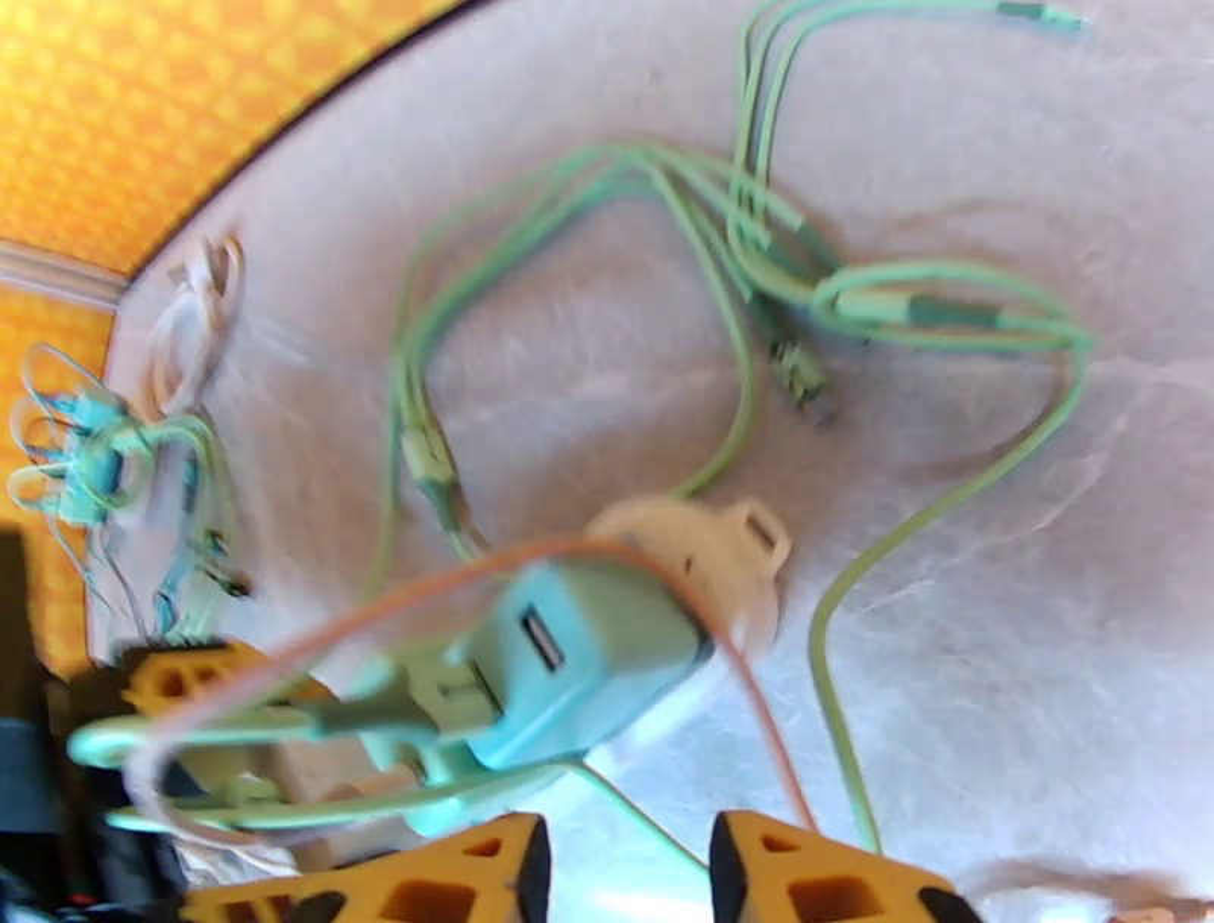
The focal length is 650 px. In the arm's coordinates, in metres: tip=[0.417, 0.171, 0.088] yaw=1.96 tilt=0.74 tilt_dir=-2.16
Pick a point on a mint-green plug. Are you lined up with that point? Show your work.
Mint-green plug: at (584, 655)
Where the gripper would land if it went straight down: (776, 712)
Gap right in the image: about -0.014 m
Gap up in the image: about 0.024 m
Image right, in the arm's axes = (cos(yaw), sin(yaw)) = (cos(1.96), sin(1.96)) = (-0.379, 0.925)
Image up, in the arm's axes = (-sin(yaw), cos(yaw)) = (-0.925, -0.379)
Move = gap right * image right + gap up * image up = -0.014 * (-0.379, 0.925) + 0.024 * (-0.925, -0.379) = (-0.017, -0.022) m
New position = tip + move = (0.417, 0.171) + (-0.017, -0.022) = (0.400, 0.149) m
Distance to move = sqrt((-0.017)^2 + (-0.022)^2) = 0.028 m
Lined up (within 0.02 m)? 0.028 >= 0.02, so no
